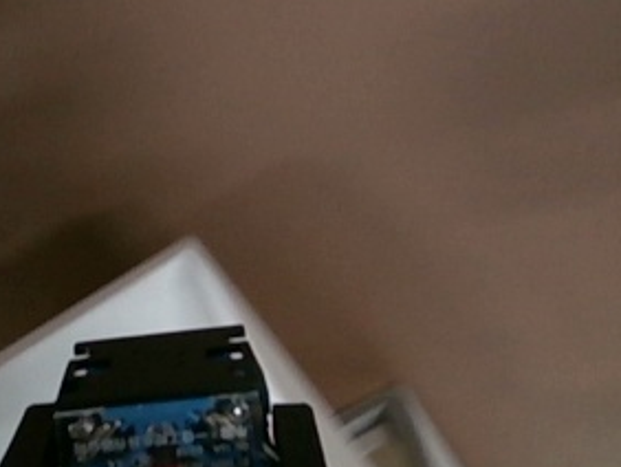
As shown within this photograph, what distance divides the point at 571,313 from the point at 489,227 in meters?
0.065

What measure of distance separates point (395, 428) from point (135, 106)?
0.651ft

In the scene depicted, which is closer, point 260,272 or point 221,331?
point 221,331

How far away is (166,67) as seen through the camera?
0.345 m

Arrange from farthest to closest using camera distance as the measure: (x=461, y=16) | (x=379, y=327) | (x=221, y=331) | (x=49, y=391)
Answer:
(x=379, y=327) > (x=461, y=16) > (x=49, y=391) > (x=221, y=331)

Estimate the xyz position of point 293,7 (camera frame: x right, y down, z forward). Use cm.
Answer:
(-0.7, -9.2, 34.1)

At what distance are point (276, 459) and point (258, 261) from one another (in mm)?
252

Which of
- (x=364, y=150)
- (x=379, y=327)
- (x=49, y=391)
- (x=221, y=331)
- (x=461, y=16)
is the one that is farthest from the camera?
(x=379, y=327)

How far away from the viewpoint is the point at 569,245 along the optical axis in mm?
409

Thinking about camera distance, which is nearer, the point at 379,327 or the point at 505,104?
the point at 505,104

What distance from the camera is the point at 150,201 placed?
1.221 feet

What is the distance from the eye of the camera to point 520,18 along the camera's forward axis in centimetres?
35.5

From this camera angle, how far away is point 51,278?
383 mm

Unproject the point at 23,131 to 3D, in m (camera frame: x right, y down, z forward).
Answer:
(-0.122, -0.043, 0.349)

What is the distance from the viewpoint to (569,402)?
0.452 meters

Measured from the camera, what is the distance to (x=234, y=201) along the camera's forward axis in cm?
37.8

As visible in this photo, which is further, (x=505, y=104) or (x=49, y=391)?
(x=505, y=104)

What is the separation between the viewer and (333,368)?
42.6cm

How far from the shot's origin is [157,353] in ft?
0.496

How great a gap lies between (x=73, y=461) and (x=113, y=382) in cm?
1.4

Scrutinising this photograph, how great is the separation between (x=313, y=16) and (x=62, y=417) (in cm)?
24.3

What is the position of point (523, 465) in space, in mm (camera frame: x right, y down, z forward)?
(109, 119, 469)

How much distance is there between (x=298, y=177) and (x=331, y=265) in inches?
1.87
